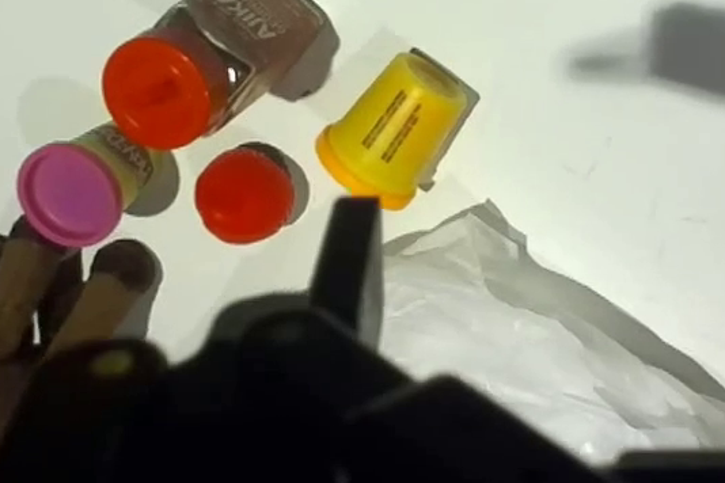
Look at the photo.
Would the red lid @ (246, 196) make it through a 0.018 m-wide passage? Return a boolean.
False

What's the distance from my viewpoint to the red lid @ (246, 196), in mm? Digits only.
457

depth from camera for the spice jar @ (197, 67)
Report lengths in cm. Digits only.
36

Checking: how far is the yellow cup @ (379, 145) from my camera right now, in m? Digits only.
0.41

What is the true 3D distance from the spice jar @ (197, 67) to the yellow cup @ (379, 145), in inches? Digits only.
3

